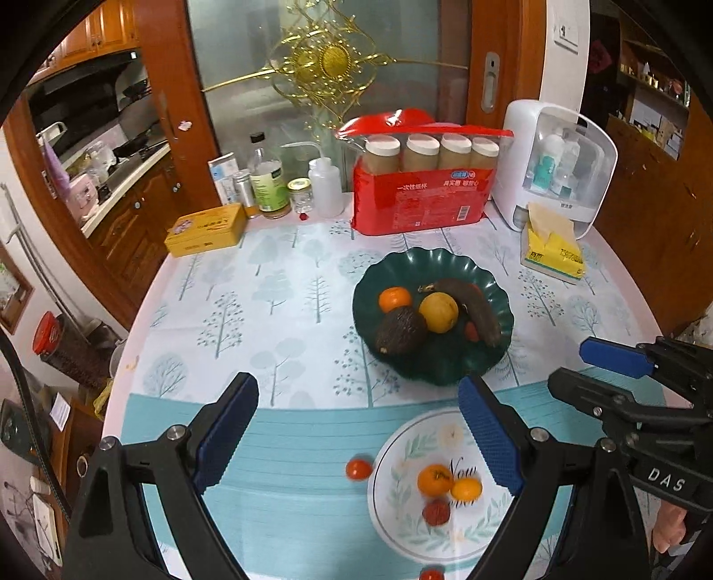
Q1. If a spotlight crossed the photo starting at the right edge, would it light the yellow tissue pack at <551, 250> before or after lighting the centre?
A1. Before.

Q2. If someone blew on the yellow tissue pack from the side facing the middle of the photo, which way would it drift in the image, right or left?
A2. Right.

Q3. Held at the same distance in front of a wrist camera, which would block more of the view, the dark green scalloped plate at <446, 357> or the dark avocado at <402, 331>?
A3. The dark green scalloped plate.

